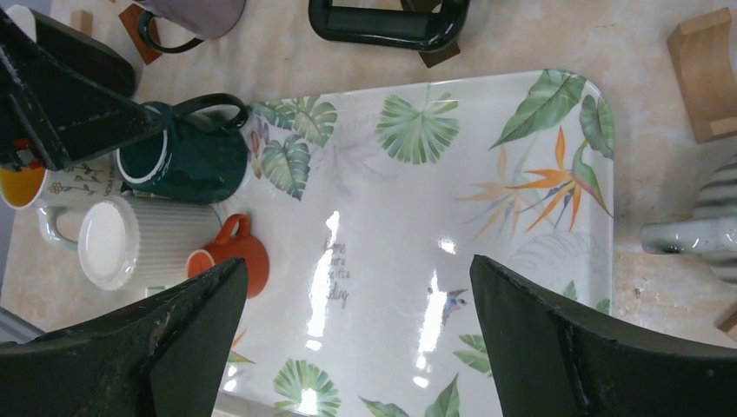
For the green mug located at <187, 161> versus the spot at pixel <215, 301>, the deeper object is the green mug located at <187, 161>.
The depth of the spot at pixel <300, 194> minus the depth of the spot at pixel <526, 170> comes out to 75 mm.
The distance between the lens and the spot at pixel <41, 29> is 372 mm.
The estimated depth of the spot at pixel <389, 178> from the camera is 324 mm.
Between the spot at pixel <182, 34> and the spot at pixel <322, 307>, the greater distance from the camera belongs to the spot at pixel <182, 34>.
